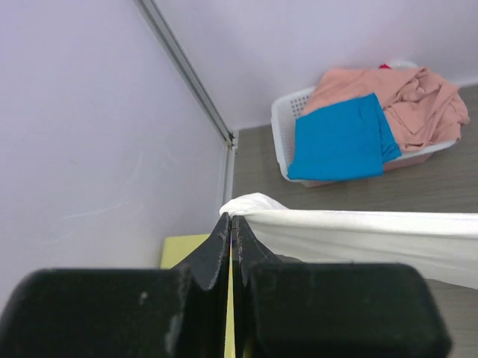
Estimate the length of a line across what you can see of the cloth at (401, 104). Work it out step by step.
Real span: about 30.2 cm
Edge pixels: (324, 76), (460, 126)
Apparent span = sqrt((460 - 324)^2 + (126 - 76)^2) = 145 px
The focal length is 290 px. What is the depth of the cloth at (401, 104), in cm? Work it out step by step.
Depth = focal length * real span / apparent span = 290 * 30.2 / 145 = 60.4 cm
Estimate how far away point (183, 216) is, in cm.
63.4
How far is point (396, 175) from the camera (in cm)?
65.5
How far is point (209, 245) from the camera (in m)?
0.098
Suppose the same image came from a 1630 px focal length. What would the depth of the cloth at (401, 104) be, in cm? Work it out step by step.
Depth = focal length * real span / apparent span = 1630 * 30.2 / 145 = 339.5 cm
